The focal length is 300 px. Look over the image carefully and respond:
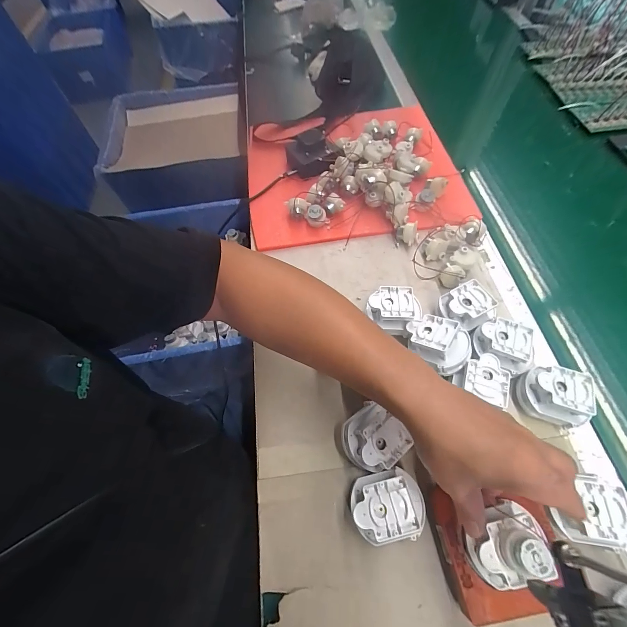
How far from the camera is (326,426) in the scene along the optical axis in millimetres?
349

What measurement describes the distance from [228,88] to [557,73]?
3.180 feet

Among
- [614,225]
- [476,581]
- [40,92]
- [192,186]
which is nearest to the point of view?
[476,581]

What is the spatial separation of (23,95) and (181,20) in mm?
683

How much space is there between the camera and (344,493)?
1.051 feet

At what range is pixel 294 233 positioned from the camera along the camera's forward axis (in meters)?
0.490

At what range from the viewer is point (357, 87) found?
2.376 feet

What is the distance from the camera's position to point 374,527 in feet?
0.878

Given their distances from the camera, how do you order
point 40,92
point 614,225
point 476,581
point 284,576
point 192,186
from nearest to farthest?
point 476,581, point 284,576, point 614,225, point 192,186, point 40,92

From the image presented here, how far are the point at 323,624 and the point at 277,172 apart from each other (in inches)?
26.18

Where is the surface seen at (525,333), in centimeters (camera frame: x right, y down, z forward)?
(24.9, 2.3, 35.1)

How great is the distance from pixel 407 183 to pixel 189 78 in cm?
141.6

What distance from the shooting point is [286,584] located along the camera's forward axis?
0.938ft

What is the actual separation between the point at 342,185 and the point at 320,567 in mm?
514

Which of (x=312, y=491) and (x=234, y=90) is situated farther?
(x=234, y=90)

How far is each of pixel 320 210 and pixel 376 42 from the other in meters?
0.713

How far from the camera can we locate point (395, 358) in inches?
9.77

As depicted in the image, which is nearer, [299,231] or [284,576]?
[284,576]

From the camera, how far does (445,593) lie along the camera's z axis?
28.3 cm

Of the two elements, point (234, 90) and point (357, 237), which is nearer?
point (357, 237)

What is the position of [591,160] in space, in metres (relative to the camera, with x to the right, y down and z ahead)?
(0.619, -0.342, 0.666)

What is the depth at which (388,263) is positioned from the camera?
0.461m

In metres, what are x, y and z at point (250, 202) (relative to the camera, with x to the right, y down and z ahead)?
(-0.108, -0.189, 0.511)
